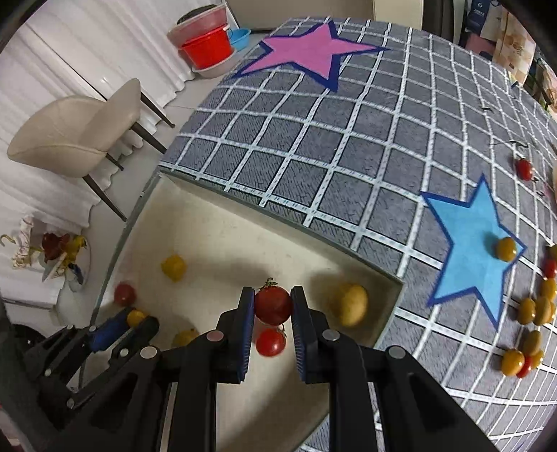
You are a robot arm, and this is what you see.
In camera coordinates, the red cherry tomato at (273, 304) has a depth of 10.6 cm.
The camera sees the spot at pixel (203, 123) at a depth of 22.7 cm.
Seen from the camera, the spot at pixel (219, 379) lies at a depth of 6.1 cm.
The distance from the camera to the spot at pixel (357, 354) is 6.2 cm.
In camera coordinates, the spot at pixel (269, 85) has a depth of 22.5 cm.
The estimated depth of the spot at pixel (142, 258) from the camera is 18.4 cm.
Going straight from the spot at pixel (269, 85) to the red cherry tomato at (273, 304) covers 24.0 cm.
